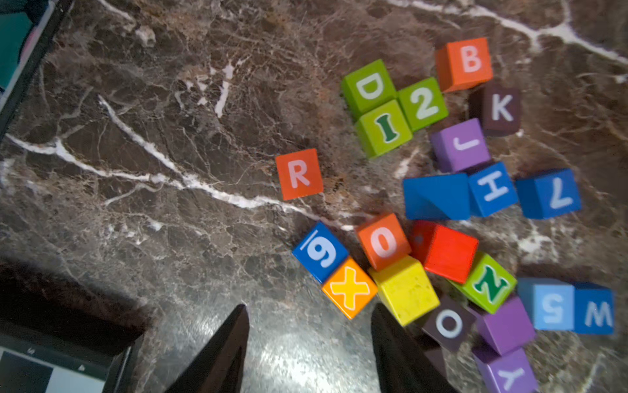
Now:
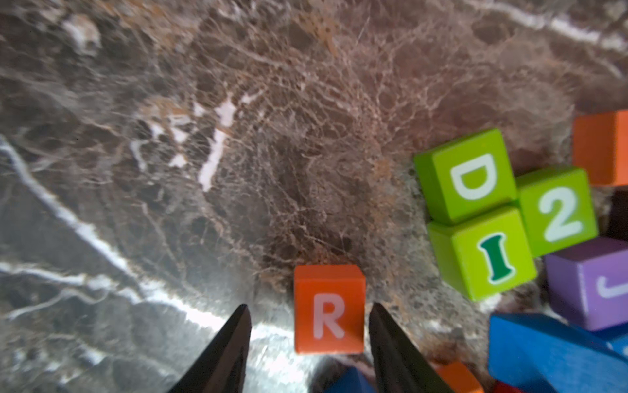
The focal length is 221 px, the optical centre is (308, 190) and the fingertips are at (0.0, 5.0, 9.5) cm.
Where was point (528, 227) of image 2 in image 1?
[405, 111]
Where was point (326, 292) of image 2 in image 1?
[295, 160]
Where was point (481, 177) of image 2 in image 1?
[374, 85]
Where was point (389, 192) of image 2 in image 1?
[329, 108]
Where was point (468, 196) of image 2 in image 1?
[368, 97]
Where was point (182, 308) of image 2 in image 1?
[209, 190]
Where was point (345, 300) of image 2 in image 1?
[306, 163]
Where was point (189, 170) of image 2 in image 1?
[209, 106]
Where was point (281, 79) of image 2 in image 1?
[259, 49]
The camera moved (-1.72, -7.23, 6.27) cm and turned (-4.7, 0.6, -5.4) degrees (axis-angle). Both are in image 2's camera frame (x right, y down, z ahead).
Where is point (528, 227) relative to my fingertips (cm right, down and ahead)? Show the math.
Match in image 1: (405, 111)
Lens distortion: small, but non-square pixels can throw off triangulation
Estimated depth: about 9.1 cm
Right of the camera = (x - centre x) * depth / focal length = (528 - 308) * 9.1 / 221 = 9.1 cm
Down from the camera = (y - centre y) * depth / focal length = (227 - 190) * 9.1 / 221 = 1.5 cm
From the fingertips = (right, down, depth) - fingertips = (9.1, 1.5, 9.1) - (0.0, 5.0, 9.5) = (9.1, -3.5, -0.4) cm
Would closing now pinch that exact spot? no
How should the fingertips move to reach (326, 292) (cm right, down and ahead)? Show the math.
Match in image 1: (295, 160)
Lens distortion: small
With the camera's turn undone = (295, 160) rotated by (4.7, -0.6, 5.4) degrees = (296, 140)
Disparity in y = 140 - 292 = -152 px
Pixels from centre = 140 - 190 = -50 px
Depth = (focal length * move down - pixels from centre * move ahead) / disparity = (221 * (-7.23) - (-50) * 6.27) / (-152) = (-1597.83 - (-313.5)) / (-152) = -1284.33 / (-152) = 8.4 cm
Right of the camera: about 0.7 cm
Down from the camera: about 3.7 cm
From the fingertips = (right, down, depth) - fingertips = (0.7, 3.7, 8.4) - (0.0, 5.0, 9.5) = (0.7, -1.3, -1.1) cm
Would closing now pinch that exact spot? maybe
